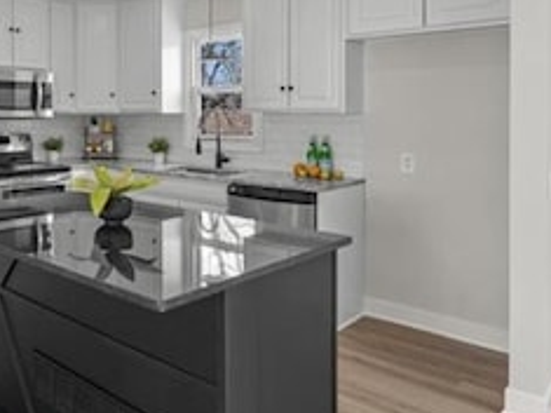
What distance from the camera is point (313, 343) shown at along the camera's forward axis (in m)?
2.37

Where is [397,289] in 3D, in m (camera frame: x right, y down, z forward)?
(0.74, 0.53, 4.59)

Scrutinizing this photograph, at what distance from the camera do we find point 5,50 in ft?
14.6

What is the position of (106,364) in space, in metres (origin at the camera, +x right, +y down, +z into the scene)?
(-0.62, 0.58, 2.16)

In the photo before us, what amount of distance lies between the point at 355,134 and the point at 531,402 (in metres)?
1.95

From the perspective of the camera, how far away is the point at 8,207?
2613 mm

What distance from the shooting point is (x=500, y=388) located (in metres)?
3.70

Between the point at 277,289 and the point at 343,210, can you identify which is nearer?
the point at 277,289

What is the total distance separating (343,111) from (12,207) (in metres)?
2.45

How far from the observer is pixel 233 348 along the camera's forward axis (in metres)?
1.87

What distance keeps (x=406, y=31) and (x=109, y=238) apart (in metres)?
2.54

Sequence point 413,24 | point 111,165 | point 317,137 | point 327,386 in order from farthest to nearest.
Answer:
point 111,165 > point 317,137 > point 413,24 > point 327,386

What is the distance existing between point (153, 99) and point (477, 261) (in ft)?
8.66

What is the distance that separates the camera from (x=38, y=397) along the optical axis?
243 cm

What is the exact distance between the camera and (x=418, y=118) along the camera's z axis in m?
4.34

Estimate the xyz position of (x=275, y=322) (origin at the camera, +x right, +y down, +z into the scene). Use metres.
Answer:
(-0.03, 0.37, 2.11)

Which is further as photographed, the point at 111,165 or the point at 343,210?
the point at 111,165

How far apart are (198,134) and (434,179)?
1961mm

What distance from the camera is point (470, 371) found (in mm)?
3881

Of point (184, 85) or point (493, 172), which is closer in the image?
point (493, 172)

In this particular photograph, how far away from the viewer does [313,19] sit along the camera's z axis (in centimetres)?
422

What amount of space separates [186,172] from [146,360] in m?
2.95

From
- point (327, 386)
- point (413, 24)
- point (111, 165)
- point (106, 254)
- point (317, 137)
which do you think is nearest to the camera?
point (106, 254)
